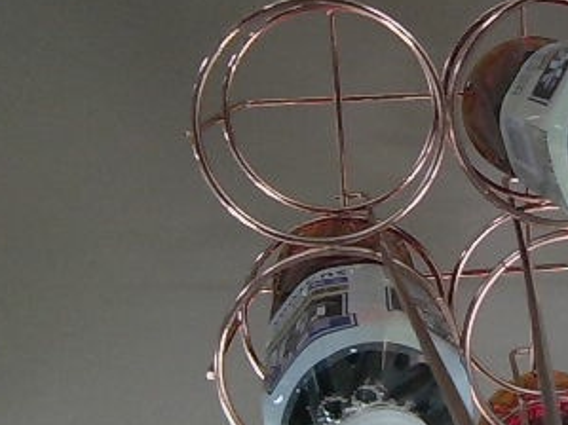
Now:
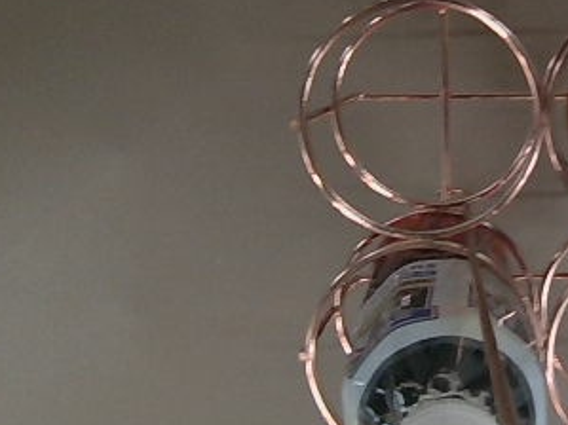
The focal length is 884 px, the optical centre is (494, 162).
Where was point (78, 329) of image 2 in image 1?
out of view
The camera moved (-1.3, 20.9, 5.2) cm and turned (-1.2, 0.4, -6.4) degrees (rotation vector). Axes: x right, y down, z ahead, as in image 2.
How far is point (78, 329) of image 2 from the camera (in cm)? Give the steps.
Match in image 1: out of view, so can't triangulate
Depth by eye: about 50.9 cm
